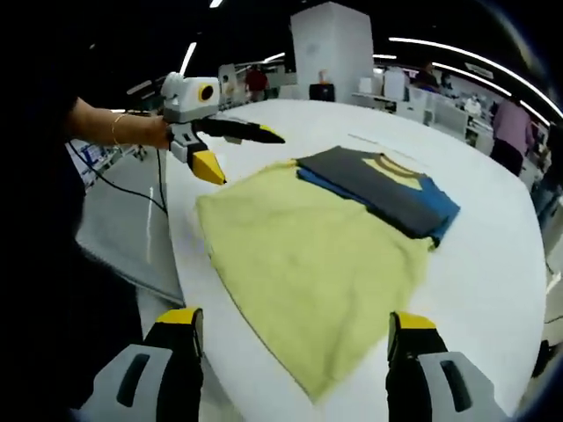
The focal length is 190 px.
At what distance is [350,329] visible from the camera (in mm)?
153

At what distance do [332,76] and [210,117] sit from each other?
2930 mm

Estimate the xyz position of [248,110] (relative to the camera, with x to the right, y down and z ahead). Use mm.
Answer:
(-348, -924, 1244)

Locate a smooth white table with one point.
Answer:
(492, 264)

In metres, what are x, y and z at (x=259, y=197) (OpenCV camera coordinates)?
(-0.057, -0.052, 0.322)

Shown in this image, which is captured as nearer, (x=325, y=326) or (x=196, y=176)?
(x=325, y=326)

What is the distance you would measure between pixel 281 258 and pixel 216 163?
13.4 cm

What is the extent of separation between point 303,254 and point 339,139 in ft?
1.452

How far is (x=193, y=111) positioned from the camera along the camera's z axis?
19.2 cm

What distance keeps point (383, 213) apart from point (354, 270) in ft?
0.362

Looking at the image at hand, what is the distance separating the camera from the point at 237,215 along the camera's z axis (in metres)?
0.294

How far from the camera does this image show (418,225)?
0.729ft

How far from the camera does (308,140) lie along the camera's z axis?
1.738ft

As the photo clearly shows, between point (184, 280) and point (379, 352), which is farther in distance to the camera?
point (184, 280)

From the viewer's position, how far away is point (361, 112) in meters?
0.838

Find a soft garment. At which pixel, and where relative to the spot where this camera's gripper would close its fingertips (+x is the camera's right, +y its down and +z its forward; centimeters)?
(308,245), offset (0.9, -3.1, 10.7)

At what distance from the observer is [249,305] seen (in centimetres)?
18.6

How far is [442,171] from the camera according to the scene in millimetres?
355

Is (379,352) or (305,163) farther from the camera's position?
(305,163)
